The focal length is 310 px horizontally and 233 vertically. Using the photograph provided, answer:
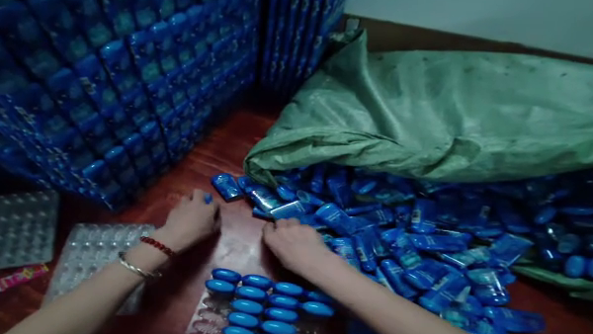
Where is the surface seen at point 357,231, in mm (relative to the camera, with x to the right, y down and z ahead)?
(89, 131, 479)

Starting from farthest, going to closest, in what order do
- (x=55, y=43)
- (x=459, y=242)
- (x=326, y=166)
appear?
(x=326, y=166) > (x=459, y=242) > (x=55, y=43)

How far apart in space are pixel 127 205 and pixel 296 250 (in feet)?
0.991

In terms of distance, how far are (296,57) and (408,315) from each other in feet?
2.048

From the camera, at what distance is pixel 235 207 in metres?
0.523

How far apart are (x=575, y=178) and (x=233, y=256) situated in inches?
21.14

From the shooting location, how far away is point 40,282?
0.361 metres

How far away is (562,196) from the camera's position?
0.508 m

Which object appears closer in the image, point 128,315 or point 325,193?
point 128,315

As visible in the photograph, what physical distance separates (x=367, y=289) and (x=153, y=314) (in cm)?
28.2

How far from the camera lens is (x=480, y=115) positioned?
0.549 metres

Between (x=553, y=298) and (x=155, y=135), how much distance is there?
684 millimetres

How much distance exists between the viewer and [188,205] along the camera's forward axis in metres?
0.426

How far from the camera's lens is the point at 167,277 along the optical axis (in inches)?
15.79

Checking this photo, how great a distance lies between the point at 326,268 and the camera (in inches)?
13.82

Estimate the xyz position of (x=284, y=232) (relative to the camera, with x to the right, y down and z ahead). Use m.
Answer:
(-0.016, 0.117, 0.409)

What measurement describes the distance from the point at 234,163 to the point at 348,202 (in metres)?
0.232

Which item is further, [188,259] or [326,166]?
[326,166]

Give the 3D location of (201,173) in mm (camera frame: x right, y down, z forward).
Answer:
(-175, 15, 559)

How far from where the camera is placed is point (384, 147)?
0.428 meters

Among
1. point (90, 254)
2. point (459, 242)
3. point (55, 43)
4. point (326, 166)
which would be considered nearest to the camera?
point (55, 43)

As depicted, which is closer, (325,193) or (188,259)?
(188,259)

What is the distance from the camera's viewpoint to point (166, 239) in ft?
1.150
